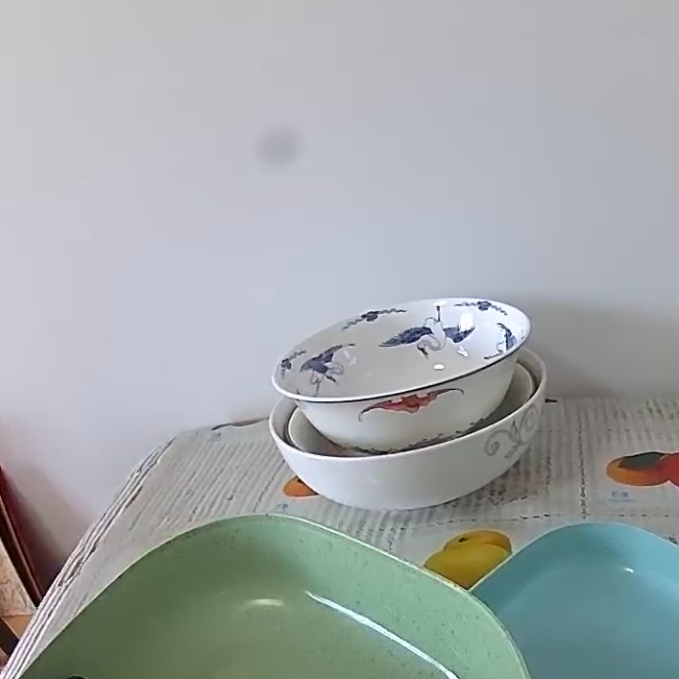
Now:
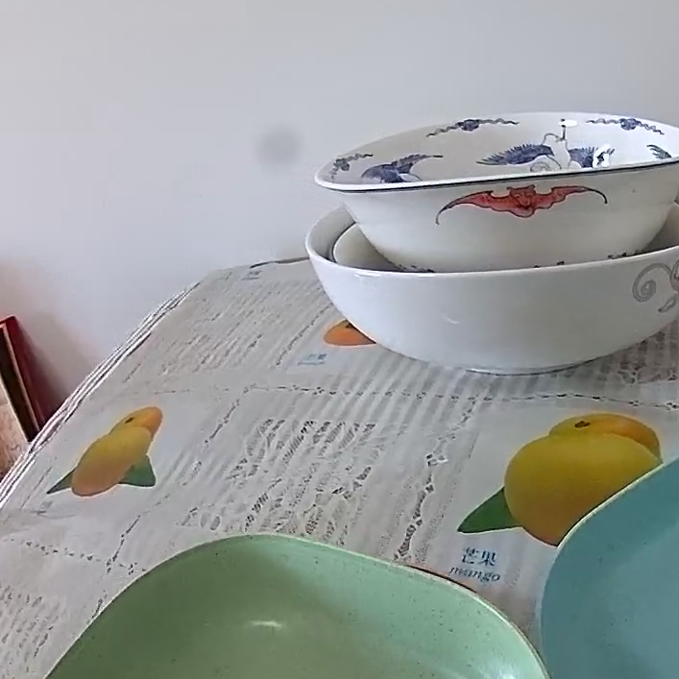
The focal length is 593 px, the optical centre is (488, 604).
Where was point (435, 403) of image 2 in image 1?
[369, 535]
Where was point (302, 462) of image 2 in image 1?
hidden
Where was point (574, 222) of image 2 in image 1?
[445, 409]
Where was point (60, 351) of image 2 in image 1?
[45, 499]
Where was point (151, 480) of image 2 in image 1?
hidden
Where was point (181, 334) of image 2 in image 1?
[168, 489]
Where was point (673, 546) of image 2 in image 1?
[520, 605]
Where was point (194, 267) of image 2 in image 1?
[163, 428]
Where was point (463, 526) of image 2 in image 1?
hidden
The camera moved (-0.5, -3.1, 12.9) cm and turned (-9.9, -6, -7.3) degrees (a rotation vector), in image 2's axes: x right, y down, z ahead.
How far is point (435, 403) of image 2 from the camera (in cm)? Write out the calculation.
Match in image 1: (369, 535)
Lens distortion: too large to triangulate
Estimated depth ~ 24.8 cm
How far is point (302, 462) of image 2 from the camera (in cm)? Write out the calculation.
Match in image 1: hidden, so can't triangulate
Estimated depth ~ 23.6 cm
